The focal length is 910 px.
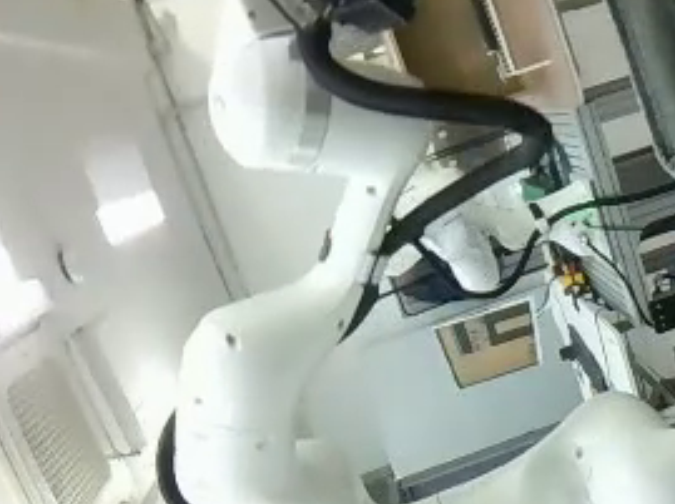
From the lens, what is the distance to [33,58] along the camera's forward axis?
389.2 cm

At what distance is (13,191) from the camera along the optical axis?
3300 mm

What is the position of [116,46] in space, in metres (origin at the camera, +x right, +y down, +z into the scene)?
(-1.308, -1.211, 5.132)

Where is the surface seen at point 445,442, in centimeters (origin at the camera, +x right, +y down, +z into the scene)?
(71.0, 127.2, 592.4)

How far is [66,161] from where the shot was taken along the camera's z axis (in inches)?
153.72

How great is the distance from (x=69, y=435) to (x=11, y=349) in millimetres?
364

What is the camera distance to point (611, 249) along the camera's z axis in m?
2.12

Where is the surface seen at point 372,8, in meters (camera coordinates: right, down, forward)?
(0.019, -0.157, 0.572)

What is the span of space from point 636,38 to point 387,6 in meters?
0.35

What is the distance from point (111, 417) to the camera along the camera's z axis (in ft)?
10.71

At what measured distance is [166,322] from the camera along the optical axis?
436.8cm

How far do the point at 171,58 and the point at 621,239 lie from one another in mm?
4311

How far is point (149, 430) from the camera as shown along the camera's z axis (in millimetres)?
3681

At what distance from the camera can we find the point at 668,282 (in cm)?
219.9

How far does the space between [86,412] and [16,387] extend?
0.44 m

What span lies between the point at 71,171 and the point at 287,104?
3.47 metres

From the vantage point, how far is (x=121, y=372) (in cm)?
361.9
